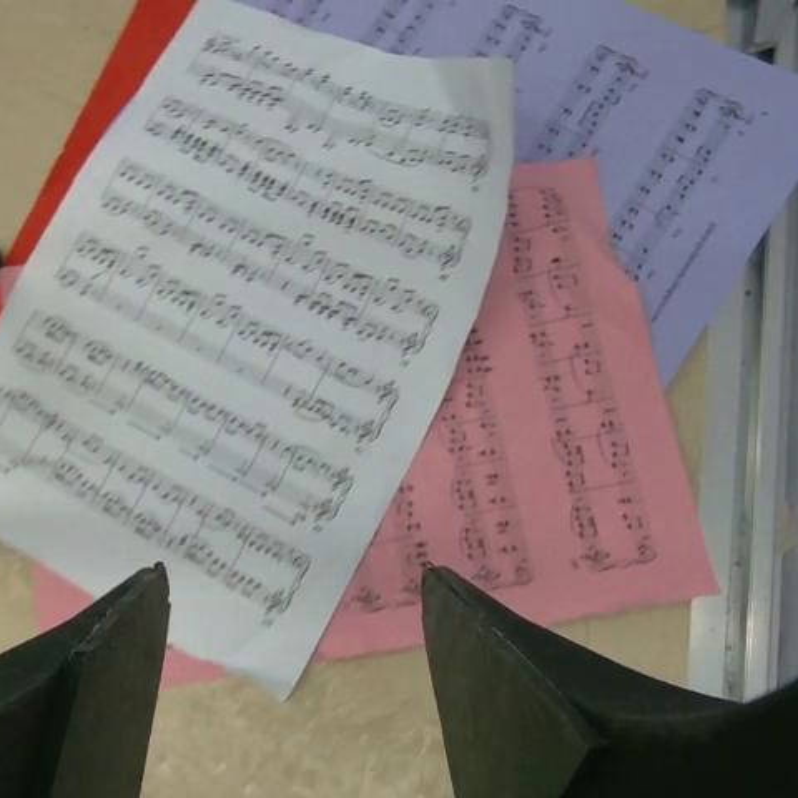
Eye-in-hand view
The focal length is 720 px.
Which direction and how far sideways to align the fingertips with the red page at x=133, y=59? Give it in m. left: 0.083
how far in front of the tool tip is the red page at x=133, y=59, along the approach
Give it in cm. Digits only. 31.8
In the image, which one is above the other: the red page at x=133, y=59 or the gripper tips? the red page at x=133, y=59
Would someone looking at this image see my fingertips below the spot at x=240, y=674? no
